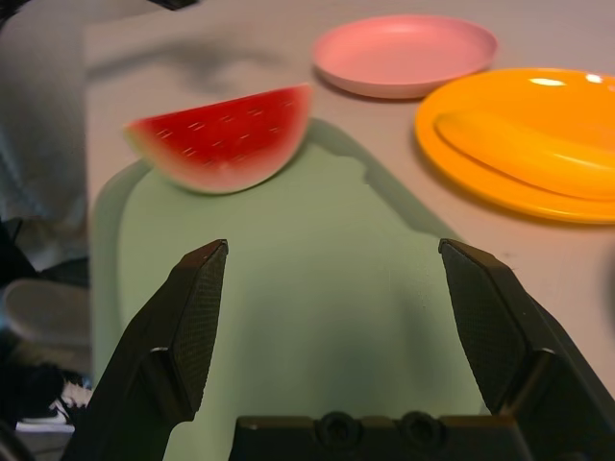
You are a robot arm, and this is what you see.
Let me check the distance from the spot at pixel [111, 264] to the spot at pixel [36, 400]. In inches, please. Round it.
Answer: Close to 6 in.
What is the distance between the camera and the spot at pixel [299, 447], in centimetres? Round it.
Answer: The camera is 6 cm from the spot at pixel [299, 447].
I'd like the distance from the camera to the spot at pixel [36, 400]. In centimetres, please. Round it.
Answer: The depth is 31 cm.
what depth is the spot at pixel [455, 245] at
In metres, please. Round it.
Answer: 0.12 m or so.
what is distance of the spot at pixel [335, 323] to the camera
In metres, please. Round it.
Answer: Depth: 0.21 m.
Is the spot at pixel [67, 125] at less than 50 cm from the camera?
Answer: No.
